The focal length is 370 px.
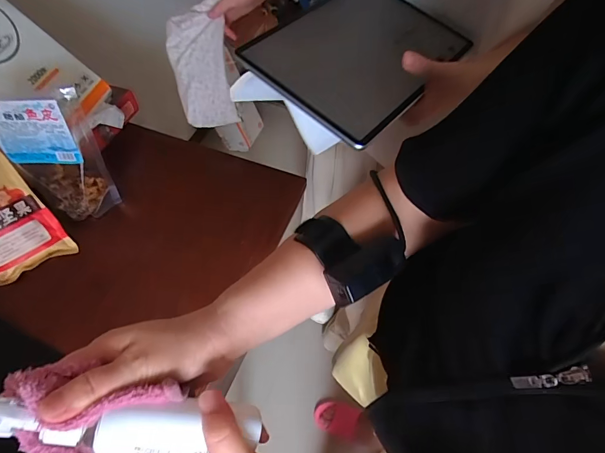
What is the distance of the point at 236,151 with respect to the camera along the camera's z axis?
1.691 metres

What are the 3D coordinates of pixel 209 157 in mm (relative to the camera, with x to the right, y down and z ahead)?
(-189, -137, 734)

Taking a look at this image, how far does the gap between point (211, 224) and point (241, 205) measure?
2.74 inches

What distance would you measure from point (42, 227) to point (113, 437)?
480mm

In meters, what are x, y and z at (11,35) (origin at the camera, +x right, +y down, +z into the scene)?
(-0.470, -0.308, 0.576)

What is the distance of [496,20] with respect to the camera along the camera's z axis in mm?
436

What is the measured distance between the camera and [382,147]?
46.7cm

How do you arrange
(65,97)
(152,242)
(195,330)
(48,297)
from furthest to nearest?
(152,242), (48,297), (65,97), (195,330)

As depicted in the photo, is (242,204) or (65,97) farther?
(242,204)

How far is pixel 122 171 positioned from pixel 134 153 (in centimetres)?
4.2

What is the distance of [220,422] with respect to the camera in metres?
0.231

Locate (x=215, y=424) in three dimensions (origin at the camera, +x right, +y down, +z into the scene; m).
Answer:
(-0.056, 0.128, 0.231)

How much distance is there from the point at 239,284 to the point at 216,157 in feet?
1.632

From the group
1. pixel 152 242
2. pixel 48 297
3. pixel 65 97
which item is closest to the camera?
pixel 65 97

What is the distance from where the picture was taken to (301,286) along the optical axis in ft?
1.013

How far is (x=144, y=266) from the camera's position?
654 millimetres

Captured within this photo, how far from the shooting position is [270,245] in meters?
0.700

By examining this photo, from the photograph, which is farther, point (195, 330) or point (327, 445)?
point (327, 445)

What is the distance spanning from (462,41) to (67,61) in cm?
62.7

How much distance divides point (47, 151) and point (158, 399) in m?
0.468

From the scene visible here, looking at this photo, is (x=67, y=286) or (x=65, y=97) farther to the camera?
(x=67, y=286)

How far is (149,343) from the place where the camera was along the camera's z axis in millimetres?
243

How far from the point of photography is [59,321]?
0.560 meters
